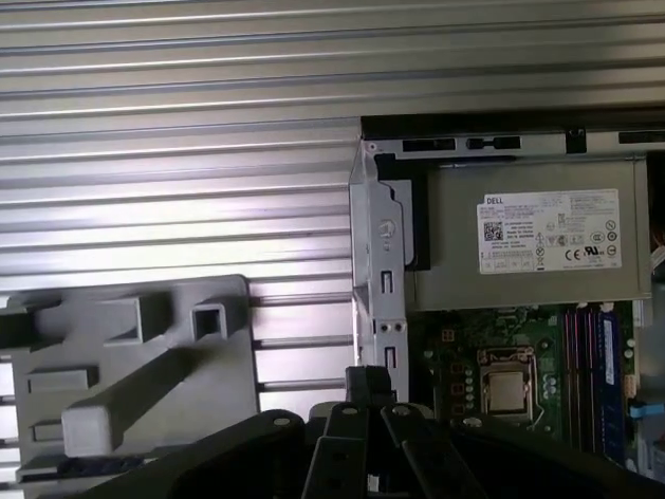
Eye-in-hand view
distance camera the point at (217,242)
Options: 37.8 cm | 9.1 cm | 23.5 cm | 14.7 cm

37.8 cm

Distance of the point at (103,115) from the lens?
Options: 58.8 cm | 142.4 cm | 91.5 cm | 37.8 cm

37.8 cm

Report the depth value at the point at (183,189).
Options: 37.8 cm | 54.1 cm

37.8 cm

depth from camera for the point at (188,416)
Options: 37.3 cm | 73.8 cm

37.3 cm

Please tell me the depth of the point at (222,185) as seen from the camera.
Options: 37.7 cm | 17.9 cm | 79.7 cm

37.7 cm

